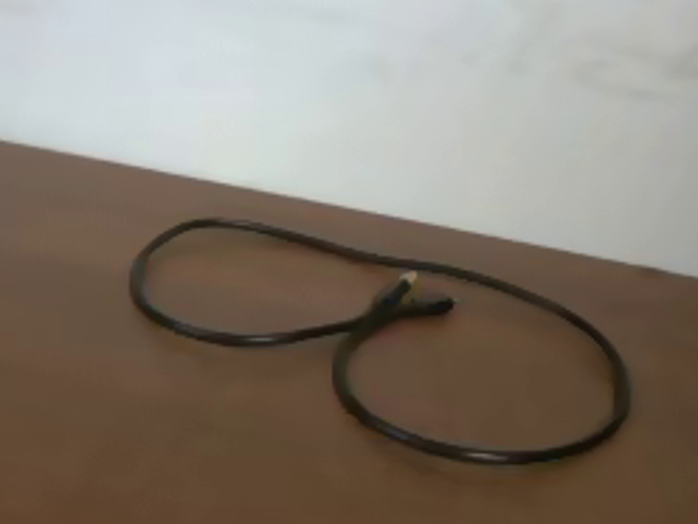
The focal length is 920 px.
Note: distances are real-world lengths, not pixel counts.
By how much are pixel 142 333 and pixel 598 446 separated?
0.231 metres

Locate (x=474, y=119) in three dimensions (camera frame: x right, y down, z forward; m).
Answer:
(0.082, -0.092, 0.601)

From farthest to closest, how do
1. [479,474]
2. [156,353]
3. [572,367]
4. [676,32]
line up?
[676,32]
[572,367]
[156,353]
[479,474]

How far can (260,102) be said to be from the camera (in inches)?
24.42

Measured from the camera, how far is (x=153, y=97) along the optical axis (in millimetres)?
631

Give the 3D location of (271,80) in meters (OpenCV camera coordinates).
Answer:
(-0.050, -0.119, 0.613)

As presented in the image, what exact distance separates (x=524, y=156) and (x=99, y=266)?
28.0 cm

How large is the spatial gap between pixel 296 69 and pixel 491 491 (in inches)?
12.91

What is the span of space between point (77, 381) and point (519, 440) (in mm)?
207

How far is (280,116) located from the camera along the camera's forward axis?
0.623 metres

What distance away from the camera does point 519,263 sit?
0.601 meters

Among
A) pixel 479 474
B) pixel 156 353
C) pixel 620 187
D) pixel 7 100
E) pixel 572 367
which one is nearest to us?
pixel 479 474

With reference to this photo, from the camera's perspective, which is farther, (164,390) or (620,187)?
(620,187)

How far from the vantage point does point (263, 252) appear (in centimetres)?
56.2

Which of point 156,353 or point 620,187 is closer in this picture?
point 156,353

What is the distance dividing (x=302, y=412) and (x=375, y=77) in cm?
26.3

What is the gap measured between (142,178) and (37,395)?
0.855 feet

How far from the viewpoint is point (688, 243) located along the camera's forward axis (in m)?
0.611

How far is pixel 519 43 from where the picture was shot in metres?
0.577

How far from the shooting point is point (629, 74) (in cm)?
57.3

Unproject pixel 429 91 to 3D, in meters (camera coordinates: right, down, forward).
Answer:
(0.053, -0.110, 0.599)

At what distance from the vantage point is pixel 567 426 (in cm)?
44.1

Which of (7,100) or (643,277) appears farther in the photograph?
(7,100)
